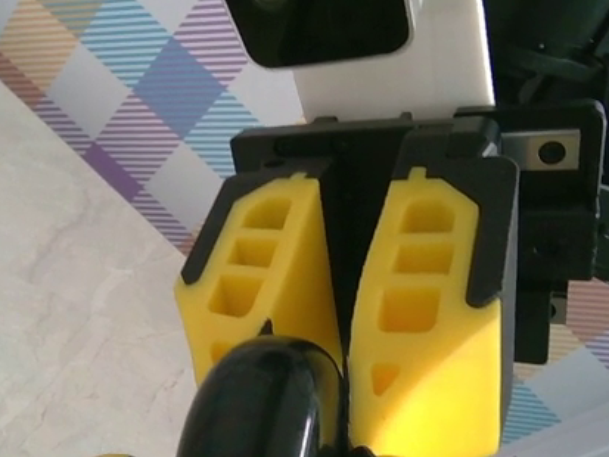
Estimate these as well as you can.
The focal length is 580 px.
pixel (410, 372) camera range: 96 mm
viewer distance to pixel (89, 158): 761 mm
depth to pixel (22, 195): 560 mm
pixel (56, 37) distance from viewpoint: 713 mm
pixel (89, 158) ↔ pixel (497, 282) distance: 739 mm
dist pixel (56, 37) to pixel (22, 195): 258 mm
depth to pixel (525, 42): 196 mm
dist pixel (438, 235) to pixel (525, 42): 110 mm
